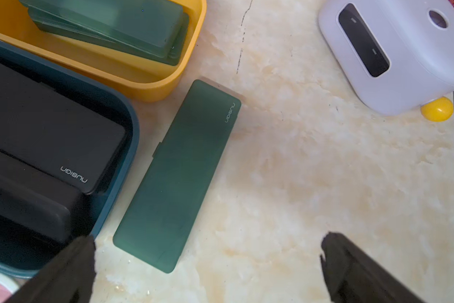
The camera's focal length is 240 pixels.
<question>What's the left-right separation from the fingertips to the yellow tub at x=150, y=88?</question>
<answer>About 2.5 inches to the left, I think.</answer>
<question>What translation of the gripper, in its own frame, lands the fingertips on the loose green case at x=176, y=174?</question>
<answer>You'd move 1.4 inches to the left, 3.5 inches down and 6.2 inches forward.</answer>
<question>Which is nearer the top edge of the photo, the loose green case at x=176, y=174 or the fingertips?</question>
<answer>The loose green case at x=176, y=174 is nearer the top of the photo than the fingertips.</answer>
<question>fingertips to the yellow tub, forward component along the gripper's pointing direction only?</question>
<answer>7.4 inches.</answer>
